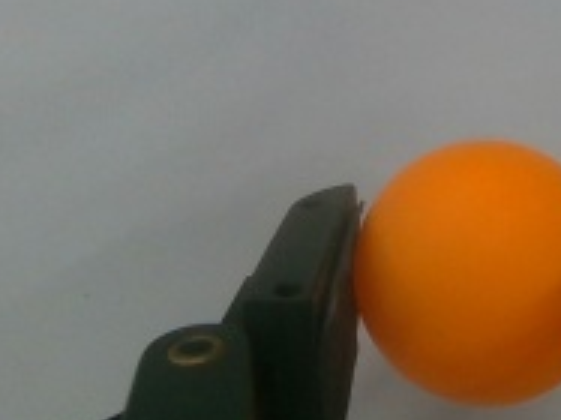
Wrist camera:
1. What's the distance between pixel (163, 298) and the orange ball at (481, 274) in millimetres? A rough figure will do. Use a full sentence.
The actual distance between pixel (163, 298) and the orange ball at (481, 274) is close to 95 millimetres.
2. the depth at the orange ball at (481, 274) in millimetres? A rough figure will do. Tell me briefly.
The depth of the orange ball at (481, 274) is 75 millimetres.
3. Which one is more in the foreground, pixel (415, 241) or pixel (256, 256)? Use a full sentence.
Measured from the camera, the closer of pixel (415, 241) and pixel (256, 256) is pixel (415, 241).
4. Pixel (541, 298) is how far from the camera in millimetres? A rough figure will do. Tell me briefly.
The camera sees pixel (541, 298) at a depth of 77 millimetres.
